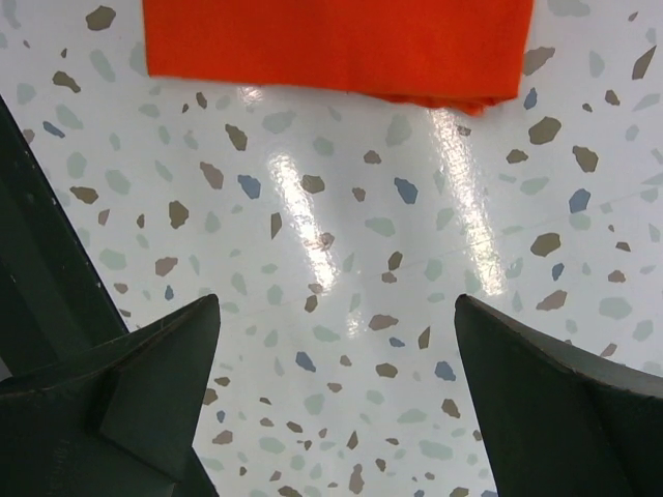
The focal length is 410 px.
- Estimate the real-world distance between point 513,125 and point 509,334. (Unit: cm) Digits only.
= 18.2
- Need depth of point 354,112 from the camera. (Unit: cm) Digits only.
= 25.1
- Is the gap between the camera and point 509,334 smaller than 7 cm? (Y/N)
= N
